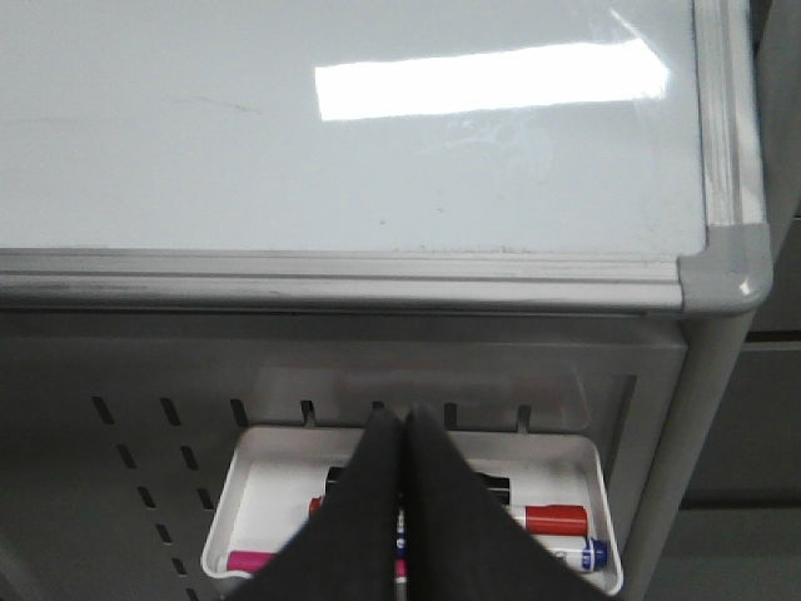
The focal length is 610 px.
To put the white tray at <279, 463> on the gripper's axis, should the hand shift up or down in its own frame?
Down.
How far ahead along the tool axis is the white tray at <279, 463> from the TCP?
19.5 centimetres.
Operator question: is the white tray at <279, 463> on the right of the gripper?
Nope.
